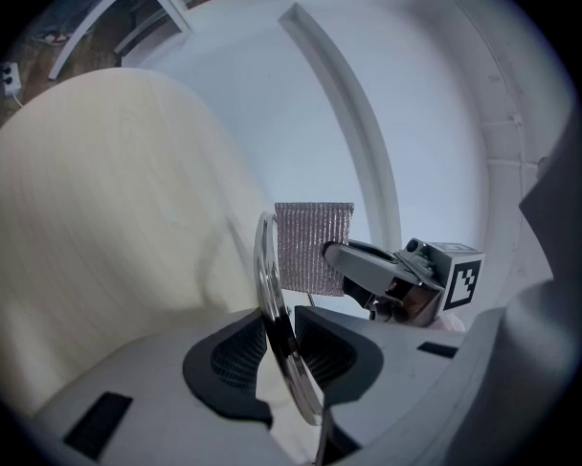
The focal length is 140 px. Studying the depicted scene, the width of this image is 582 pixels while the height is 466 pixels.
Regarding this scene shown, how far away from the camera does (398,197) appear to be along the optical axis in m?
0.772

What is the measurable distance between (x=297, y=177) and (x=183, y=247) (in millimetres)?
822

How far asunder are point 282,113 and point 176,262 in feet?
3.189

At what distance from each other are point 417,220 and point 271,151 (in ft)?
3.514

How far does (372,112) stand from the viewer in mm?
626

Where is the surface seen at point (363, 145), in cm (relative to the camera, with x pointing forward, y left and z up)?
(81.0, -47.3, 56.6)

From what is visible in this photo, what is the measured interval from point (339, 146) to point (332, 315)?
0.972 meters

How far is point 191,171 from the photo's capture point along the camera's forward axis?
151 millimetres

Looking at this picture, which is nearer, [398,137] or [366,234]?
[398,137]

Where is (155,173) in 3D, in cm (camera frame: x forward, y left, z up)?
(9.2, 11.7, 5.3)

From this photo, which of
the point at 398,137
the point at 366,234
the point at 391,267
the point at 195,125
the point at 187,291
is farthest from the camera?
the point at 366,234

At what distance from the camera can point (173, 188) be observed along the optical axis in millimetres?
112

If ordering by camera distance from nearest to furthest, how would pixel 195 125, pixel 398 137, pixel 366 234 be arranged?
pixel 195 125 < pixel 398 137 < pixel 366 234

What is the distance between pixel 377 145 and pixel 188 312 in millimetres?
1069

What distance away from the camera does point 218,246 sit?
0.162 m

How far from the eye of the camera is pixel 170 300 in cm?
7.4

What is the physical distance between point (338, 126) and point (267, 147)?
464mm

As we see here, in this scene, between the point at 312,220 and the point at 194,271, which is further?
the point at 312,220

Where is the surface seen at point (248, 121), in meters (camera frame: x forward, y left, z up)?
(0.713, 0.246, 0.668)

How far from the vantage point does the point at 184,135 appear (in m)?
0.149

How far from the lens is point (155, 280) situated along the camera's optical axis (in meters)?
0.069

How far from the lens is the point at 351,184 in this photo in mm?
877

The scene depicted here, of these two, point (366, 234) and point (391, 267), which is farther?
point (366, 234)
